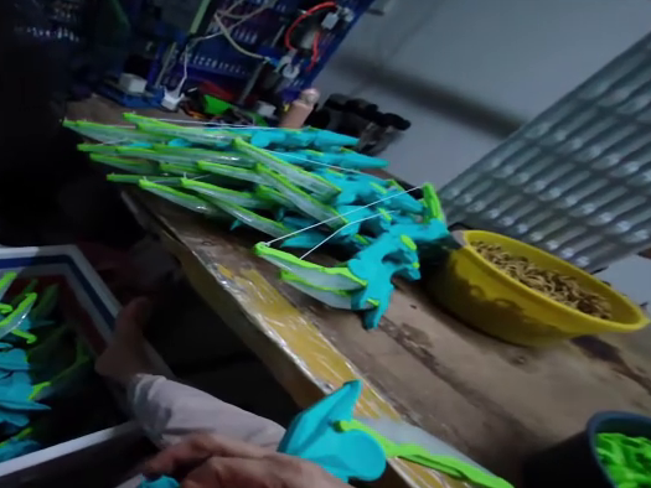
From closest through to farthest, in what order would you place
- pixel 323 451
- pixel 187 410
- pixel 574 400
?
pixel 323 451 → pixel 187 410 → pixel 574 400

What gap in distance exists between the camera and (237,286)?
57.8cm

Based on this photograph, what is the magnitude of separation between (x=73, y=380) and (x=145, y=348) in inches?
8.66

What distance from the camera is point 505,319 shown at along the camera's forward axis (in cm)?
83.1

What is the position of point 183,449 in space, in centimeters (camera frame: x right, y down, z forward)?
(-6.9, 15.8, 19.4)

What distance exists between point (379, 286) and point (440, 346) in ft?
0.553

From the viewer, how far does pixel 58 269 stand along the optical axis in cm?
82.5

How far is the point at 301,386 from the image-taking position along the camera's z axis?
494mm

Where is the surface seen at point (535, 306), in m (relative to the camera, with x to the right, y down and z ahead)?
(0.308, 0.147, 0.825)

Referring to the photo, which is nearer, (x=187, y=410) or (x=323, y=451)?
(x=323, y=451)

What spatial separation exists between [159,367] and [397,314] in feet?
1.412

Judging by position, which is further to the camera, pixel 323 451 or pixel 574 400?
pixel 574 400

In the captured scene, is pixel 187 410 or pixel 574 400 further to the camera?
pixel 574 400

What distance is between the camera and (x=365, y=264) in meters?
0.668

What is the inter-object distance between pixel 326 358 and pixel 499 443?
0.242m

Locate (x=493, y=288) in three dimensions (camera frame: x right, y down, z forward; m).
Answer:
(0.255, 0.111, 0.838)

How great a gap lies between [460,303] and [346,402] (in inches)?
22.50

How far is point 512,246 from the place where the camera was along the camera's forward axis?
1059 millimetres

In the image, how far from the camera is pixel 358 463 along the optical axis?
27.8cm

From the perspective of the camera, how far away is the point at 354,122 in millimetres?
2847

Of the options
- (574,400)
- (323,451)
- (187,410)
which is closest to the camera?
(323,451)

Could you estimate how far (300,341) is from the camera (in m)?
0.543

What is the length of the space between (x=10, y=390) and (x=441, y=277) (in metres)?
0.905
